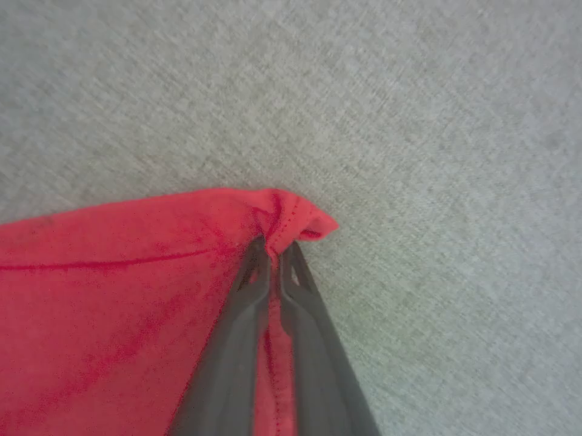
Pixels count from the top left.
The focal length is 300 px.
How far does the spot at column 504, row 189 lie from the point of view of this shot, in centimeters? No need to be exact. Number only.
11
How far does the spot at column 160, row 172 lie from the point of view of this shot, in centimeters? No need to be exact. Number only.
8
How far does the spot at column 91, row 203 lie from the point of view of this shot, in centimeters? No need to be exact. Number only.
7
How far does the spot at column 165, row 332 lie from the point of view of this shot, in centimeters? No need to be exact. Number only.
8
